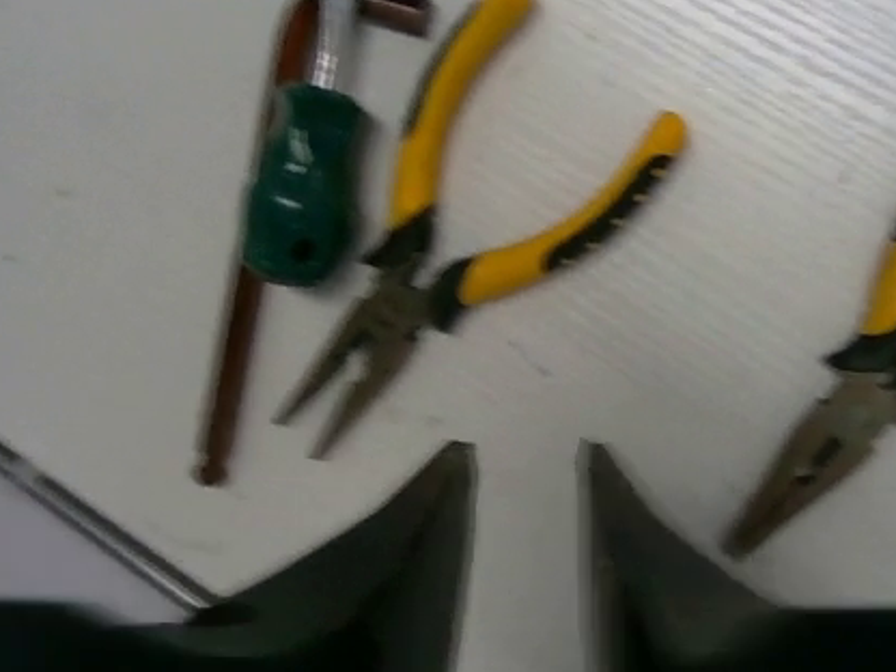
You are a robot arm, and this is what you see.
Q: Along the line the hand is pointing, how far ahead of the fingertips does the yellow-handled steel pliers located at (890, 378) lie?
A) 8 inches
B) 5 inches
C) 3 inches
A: C
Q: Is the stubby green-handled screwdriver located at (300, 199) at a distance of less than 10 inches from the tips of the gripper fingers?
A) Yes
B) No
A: A
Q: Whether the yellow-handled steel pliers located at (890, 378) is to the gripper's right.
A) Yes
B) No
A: A
